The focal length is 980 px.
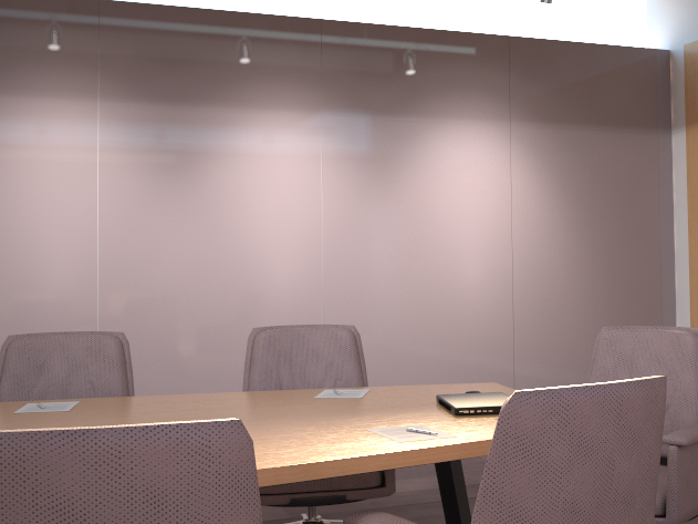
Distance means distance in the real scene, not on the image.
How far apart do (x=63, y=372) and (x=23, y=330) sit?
2.73 metres

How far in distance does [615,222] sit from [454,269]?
1523 mm

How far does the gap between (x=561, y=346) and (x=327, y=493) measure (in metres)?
4.41

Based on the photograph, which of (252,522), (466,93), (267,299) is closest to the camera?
(252,522)

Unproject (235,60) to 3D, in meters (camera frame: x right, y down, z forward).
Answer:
(-0.81, -1.44, 7.03)

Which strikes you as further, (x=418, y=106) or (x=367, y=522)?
(x=418, y=106)

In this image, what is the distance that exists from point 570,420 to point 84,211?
5.26 m

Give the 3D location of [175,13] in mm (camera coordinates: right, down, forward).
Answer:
(-1206, -1730, 6908)

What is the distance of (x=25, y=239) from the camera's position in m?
6.61

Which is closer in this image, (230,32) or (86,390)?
(86,390)

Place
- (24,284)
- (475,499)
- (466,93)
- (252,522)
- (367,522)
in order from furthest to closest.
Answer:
(466,93) → (24,284) → (475,499) → (367,522) → (252,522)

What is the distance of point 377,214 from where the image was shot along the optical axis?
735 centimetres

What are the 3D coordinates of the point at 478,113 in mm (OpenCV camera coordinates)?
(1015, -1164, 7611)

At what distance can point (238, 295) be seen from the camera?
7028 millimetres

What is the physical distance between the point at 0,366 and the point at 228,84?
3.46 m

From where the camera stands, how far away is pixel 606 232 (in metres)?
7.96

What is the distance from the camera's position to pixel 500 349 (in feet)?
25.1

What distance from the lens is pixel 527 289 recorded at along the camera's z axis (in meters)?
7.73

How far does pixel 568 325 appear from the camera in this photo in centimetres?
783

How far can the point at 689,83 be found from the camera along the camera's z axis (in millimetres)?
7917

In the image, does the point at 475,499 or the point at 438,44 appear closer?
the point at 475,499

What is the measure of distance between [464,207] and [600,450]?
560 cm

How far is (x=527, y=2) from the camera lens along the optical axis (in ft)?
26.7
